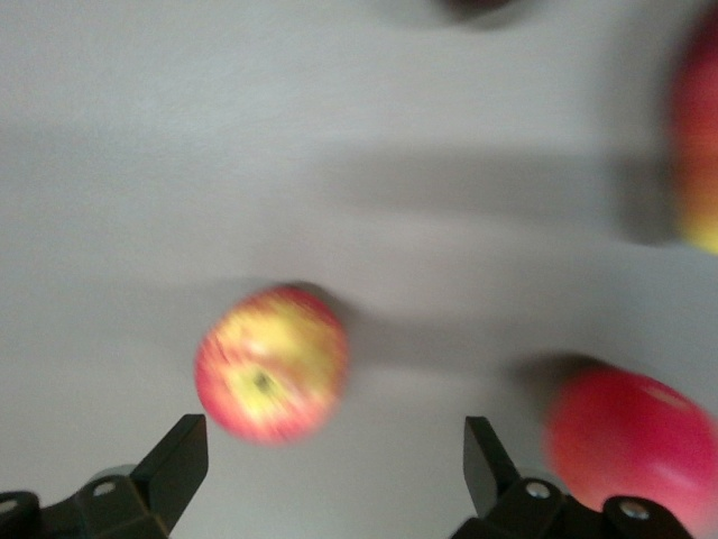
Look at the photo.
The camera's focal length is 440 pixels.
1. Shifting my gaze from the apple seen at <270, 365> to the oblong red-yellow fruit seen at <693, 96> in this shot, do my eyes move left or right?
right
2. If you walked around to the far side and faced the camera, would the oblong red-yellow fruit seen at <693, 96> be on your right or left relative to the apple?
left
3. When handing tools across in bottom-to-top image order, which of the oblong red-yellow fruit seen at <693, 96> or the apple passes over first?
the apple
